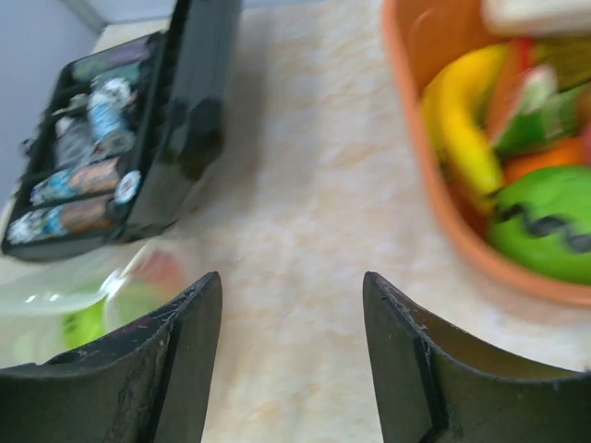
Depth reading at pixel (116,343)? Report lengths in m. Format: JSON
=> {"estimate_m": 0.082}
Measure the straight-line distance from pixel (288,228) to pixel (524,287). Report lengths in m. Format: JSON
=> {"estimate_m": 0.283}
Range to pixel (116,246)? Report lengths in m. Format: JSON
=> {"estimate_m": 0.474}
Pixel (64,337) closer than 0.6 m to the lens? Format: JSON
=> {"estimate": true}
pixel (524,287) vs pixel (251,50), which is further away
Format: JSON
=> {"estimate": "pixel (251,50)"}
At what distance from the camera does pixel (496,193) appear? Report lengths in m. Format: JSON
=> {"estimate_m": 0.266}
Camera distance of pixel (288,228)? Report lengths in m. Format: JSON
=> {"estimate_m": 0.435}
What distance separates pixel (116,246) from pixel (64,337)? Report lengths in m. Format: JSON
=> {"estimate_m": 0.254}
